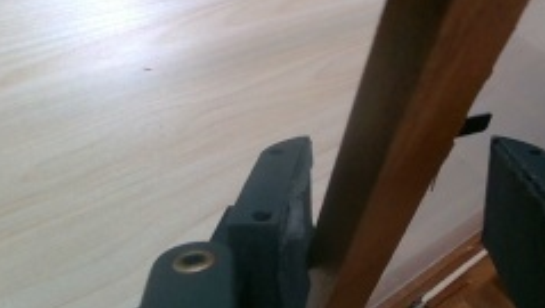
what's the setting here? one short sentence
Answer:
It looks like an indoor room with a wooden floor and a pale wall.
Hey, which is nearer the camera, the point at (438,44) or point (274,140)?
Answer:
the point at (438,44)
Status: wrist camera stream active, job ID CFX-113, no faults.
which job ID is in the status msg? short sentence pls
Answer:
The job ID is CFX-113.
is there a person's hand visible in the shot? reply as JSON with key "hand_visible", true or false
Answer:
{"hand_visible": false}
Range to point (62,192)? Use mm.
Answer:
233 mm
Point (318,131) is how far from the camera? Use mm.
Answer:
282 mm
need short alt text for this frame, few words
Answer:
Dark gripper jaws near a brown wooden edge
